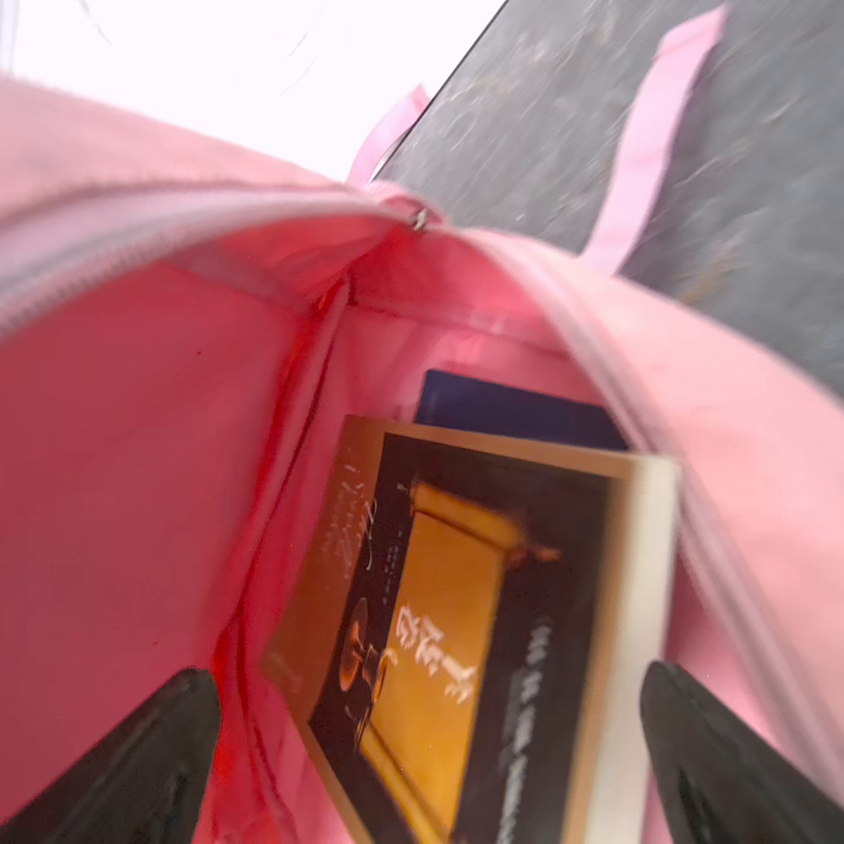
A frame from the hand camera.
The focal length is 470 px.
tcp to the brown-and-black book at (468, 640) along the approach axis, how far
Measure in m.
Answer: Roughly 0.038 m
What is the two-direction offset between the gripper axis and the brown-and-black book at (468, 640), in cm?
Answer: 1.4 cm to the right, 3.3 cm down
